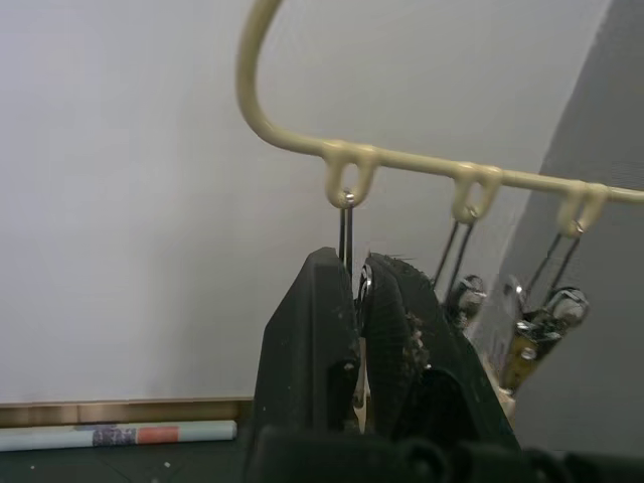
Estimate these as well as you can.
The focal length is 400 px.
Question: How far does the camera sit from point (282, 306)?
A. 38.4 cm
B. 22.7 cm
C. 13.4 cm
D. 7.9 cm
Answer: D.

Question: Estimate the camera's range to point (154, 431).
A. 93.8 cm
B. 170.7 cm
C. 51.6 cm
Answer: A.

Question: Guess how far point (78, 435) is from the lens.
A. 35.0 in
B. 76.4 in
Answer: A.

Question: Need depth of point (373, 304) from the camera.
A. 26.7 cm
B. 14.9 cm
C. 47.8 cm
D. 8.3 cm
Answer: D.

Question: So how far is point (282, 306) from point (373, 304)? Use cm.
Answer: 1.9 cm

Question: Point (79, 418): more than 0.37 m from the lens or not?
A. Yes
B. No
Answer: A.

